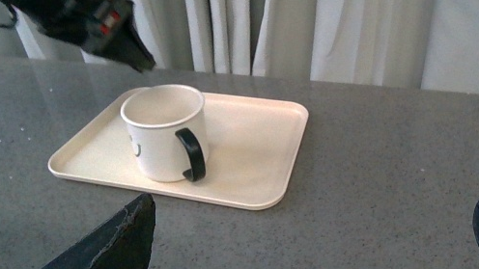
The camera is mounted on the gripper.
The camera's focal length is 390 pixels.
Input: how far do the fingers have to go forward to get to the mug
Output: 28.8 centimeters
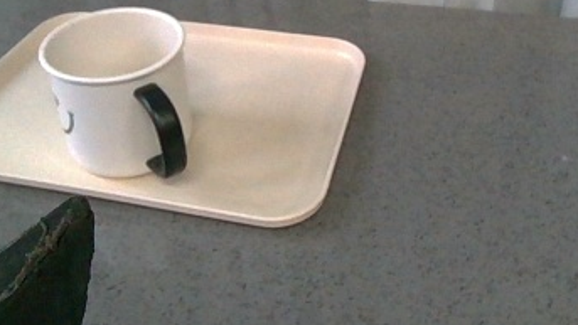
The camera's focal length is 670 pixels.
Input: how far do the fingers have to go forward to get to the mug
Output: 35.8 centimeters
